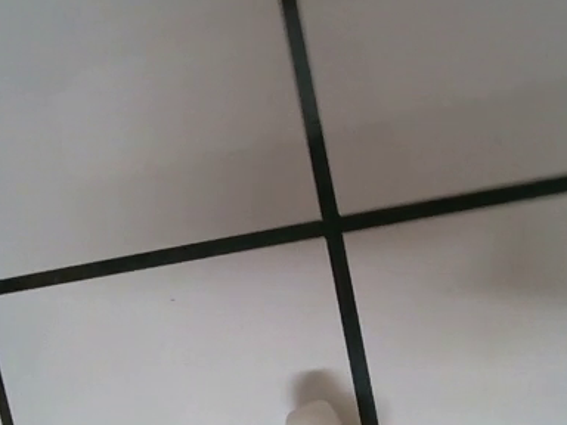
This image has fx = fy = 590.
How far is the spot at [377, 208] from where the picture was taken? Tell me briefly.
Depth: 12.7 centimetres.
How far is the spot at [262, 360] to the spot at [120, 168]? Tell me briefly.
~5.7 centimetres
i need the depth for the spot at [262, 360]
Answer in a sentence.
The depth is 13.5 centimetres.
